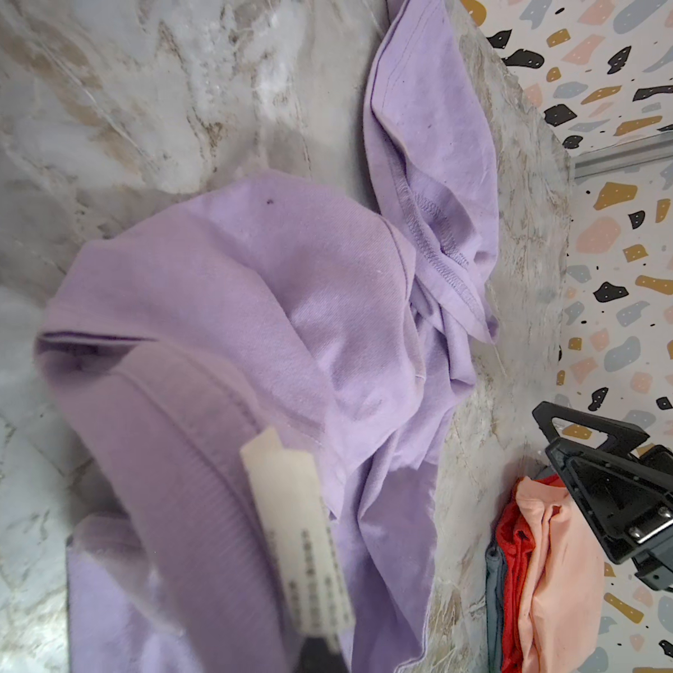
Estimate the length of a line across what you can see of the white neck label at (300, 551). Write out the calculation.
True size ≈ 1.4 cm
Endpoints: (271, 560), (333, 542)
Size in the image = √((333 − 271)² + (560 − 542)²) = 65 px
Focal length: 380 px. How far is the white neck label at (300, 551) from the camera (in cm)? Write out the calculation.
Depth = focal length × true size / size in the image = 380 × 1.4 / 65 = 8.2 cm
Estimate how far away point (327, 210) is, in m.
0.166
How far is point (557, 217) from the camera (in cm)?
56.6
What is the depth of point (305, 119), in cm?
21.6
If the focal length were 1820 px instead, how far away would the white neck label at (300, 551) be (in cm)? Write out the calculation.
Depth = focal length × true size / size in the image = 1820 × 1.4 / 65 = 39.2 cm
